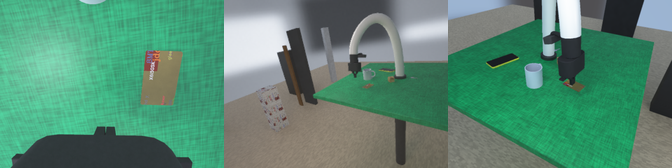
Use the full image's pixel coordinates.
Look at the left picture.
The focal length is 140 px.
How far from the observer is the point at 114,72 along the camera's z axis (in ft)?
0.677

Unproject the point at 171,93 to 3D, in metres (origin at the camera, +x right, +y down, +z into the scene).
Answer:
(0.095, 0.015, 0.216)

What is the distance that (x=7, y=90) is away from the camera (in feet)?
0.703

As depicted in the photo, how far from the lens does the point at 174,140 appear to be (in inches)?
9.59

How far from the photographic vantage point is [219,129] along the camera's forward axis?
237 millimetres

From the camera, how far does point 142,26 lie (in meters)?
0.188

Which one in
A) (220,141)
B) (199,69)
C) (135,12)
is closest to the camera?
(135,12)

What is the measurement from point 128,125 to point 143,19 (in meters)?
0.166

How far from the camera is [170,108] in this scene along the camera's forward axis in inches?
8.85

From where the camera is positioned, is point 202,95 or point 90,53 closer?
point 90,53

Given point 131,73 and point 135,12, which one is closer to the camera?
point 135,12

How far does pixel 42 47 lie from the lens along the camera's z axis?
195 mm

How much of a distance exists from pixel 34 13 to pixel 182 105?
25.9cm

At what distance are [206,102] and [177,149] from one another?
100 millimetres

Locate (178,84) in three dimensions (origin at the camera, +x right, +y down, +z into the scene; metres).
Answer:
(0.103, 0.000, 0.213)

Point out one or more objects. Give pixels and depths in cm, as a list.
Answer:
- card (160,77): 20.8 cm

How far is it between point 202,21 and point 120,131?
207 millimetres

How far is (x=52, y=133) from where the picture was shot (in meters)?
0.237
